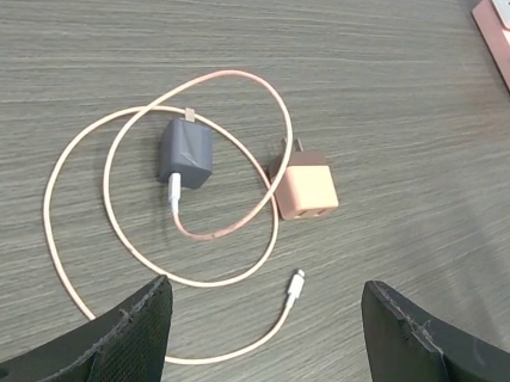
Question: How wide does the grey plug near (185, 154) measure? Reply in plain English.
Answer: The grey plug near (185, 154): about 3.2 cm.

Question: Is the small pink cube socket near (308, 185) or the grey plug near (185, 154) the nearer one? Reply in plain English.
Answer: The grey plug is in front.

